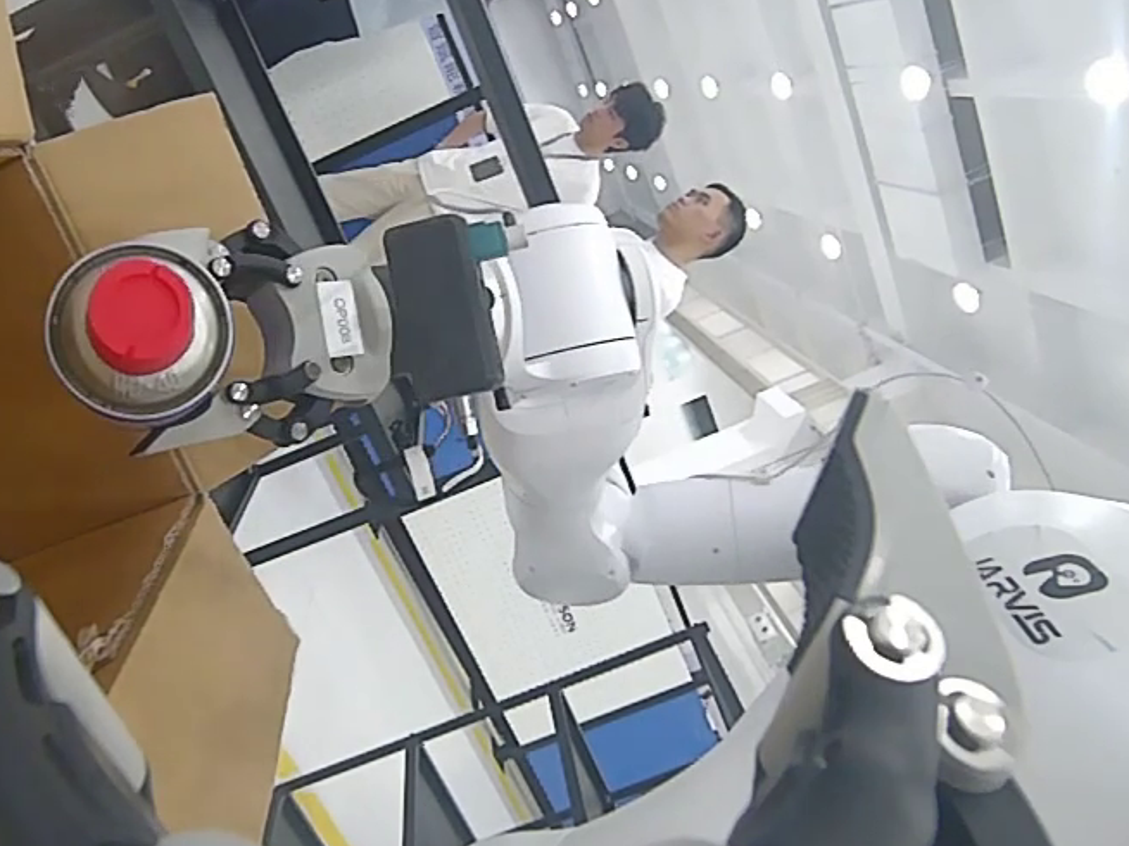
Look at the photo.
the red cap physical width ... 3.5 centimeters.
